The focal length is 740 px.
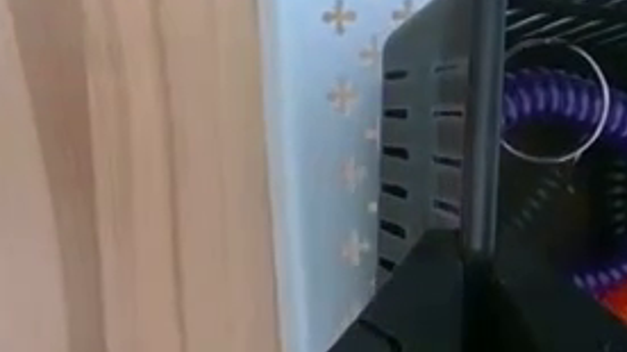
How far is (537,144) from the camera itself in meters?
0.159

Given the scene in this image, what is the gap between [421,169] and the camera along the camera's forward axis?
0.126 m

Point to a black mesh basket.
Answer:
(432, 119)

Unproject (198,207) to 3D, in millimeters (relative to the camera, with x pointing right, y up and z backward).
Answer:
(-42, -11, -285)

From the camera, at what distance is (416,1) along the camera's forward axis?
154 mm

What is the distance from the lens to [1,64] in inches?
10.05

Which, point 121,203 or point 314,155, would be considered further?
point 121,203

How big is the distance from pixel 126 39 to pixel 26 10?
3.3cm

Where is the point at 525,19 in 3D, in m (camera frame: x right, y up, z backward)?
(0.043, 0.032, -0.143)

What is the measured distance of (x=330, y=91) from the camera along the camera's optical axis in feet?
0.494

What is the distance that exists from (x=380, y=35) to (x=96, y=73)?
14.4 centimetres

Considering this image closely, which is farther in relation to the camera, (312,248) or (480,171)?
(312,248)

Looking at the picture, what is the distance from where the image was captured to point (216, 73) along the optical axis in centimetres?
28.1

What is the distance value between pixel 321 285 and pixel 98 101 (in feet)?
0.474

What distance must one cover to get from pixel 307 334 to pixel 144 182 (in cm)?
13.8

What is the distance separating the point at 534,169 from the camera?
16.1cm

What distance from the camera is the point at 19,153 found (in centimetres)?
26.1

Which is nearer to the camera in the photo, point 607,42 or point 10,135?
point 607,42
